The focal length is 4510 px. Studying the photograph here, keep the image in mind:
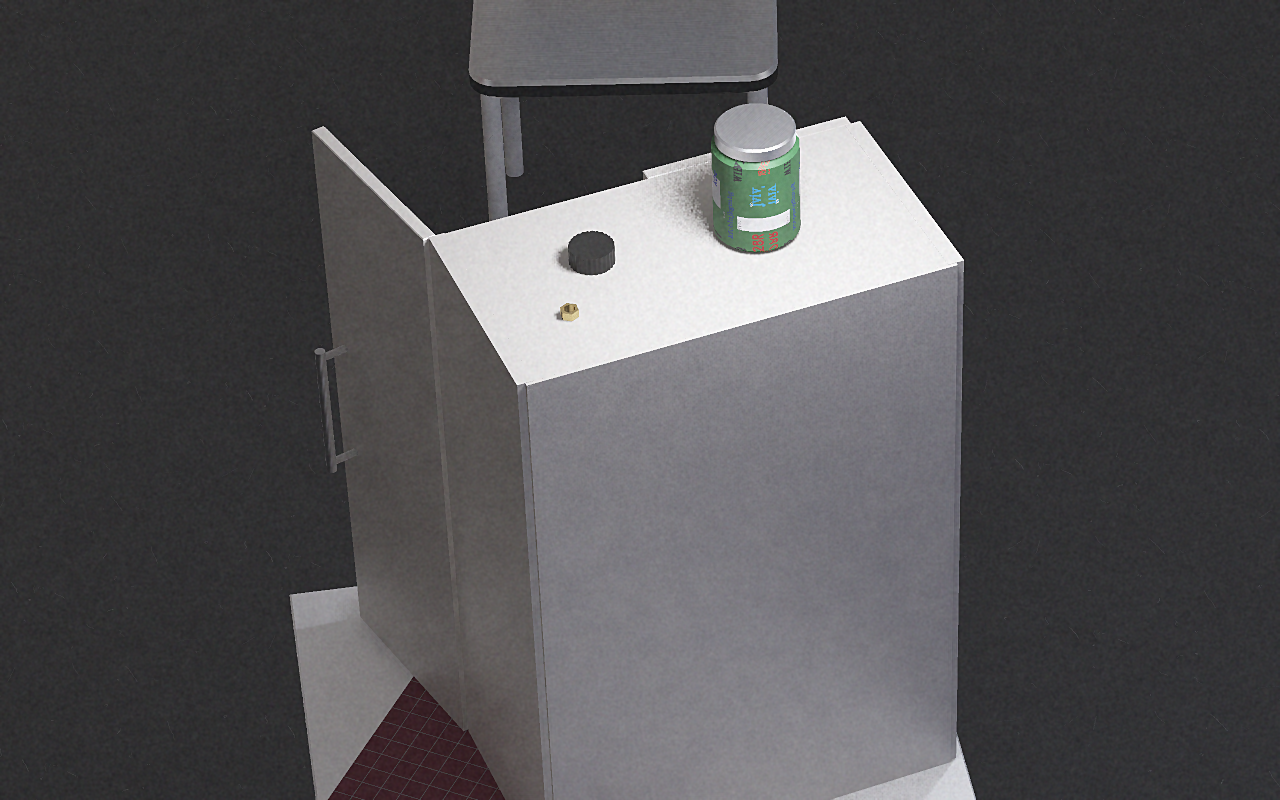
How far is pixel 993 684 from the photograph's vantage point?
19.932 ft

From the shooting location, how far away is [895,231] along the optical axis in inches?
170.31

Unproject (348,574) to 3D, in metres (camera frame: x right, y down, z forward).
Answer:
(-0.406, 0.243, 6.288)

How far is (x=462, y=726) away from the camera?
476.2cm

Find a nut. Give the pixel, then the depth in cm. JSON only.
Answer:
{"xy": [569, 312], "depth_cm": 423.4}

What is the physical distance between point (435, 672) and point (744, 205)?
0.76 metres

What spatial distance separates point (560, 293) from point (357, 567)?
686 millimetres

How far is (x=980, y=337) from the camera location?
6639mm

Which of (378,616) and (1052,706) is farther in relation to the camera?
(1052,706)

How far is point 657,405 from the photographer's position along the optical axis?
13.928 feet

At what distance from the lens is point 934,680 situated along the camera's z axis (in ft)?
15.17

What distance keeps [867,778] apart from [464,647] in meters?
0.44

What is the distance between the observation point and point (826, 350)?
4285 millimetres

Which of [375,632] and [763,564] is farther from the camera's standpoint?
[375,632]

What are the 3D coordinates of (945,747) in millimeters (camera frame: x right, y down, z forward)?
(318, 361, 4692)

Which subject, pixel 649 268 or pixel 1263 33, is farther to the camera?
pixel 1263 33

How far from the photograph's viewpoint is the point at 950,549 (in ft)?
14.81

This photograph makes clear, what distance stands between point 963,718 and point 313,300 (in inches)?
51.56
